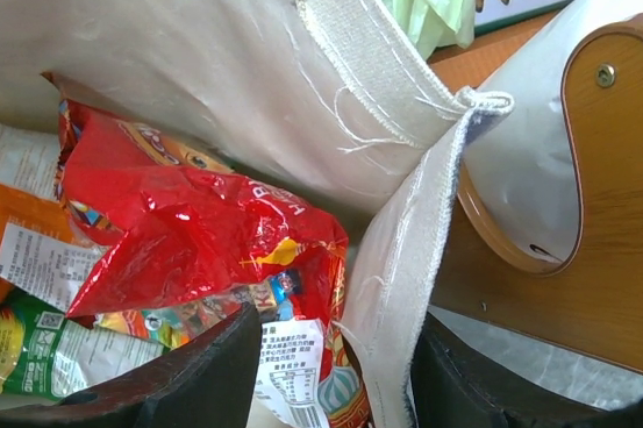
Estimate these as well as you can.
[request] How far away from the viewer does the green packet at <26, 350> sit? Report lengths in centimeters. Format: JSON
[reply] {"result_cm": 26}
[request] What's the z-distance of the big red snack packet at <195, 232> from the camera? Report lengths in centimeters. Format: JSON
[reply] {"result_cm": 17}
[request] The big red snack packet at <195, 232> sideways from the fingers: how far? Report lengths in centimeters. Format: JSON Use signs: + is right.
[reply] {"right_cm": -5}
[request] Find the depth of the bag at <297, 78>. Report lengths in centimeters. Format: JSON
[reply] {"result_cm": 17}
[request] Is it a move to the right to line the TCP up with the green packet at <26, 350>? Format: JSON
[reply] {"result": false}
[request] So is the bag at <297, 78> left of the fingers, or right of them? Format: JSON
[reply] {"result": "left"}
